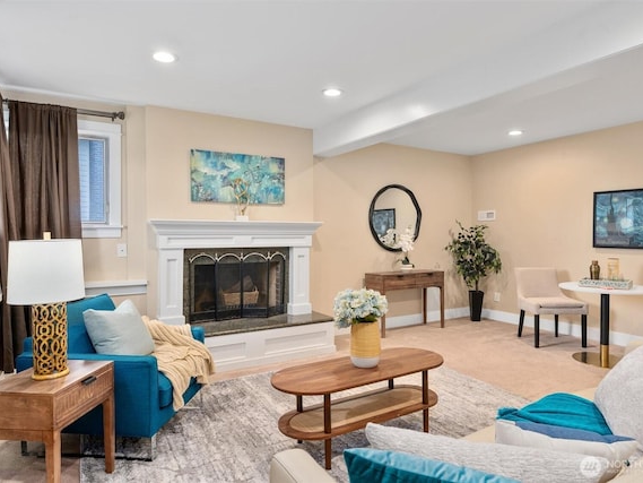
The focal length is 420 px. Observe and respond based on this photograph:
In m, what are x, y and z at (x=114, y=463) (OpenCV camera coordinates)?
(-1.12, 1.20, 2.28)

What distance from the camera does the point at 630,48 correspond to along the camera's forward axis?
2.18m

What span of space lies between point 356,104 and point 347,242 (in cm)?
187

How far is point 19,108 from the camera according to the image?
3.48 meters

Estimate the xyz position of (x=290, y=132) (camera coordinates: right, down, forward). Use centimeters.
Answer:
(-35, -124, 479)

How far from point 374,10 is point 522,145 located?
4.11 metres

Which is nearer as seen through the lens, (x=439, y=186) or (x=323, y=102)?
(x=323, y=102)

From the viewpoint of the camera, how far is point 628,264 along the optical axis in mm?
4633

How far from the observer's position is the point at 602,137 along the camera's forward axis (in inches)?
191

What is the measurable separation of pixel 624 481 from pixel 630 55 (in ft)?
7.31

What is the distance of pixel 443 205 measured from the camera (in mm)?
6181

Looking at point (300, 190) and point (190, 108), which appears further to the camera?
point (300, 190)

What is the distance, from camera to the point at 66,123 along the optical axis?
12.0ft

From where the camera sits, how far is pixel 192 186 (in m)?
4.25

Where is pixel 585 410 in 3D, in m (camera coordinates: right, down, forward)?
(1.15, 0.73, 1.83)

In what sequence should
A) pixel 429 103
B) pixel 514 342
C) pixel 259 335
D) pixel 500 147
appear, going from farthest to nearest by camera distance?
pixel 500 147 → pixel 514 342 → pixel 259 335 → pixel 429 103

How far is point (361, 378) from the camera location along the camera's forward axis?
2371 mm

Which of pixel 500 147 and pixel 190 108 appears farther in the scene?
pixel 500 147

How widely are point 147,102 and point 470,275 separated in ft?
15.1

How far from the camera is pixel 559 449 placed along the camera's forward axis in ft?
3.74

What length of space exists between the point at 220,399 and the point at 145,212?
1.95 metres

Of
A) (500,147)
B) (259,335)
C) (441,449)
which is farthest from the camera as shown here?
(500,147)

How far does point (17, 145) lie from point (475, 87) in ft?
11.9
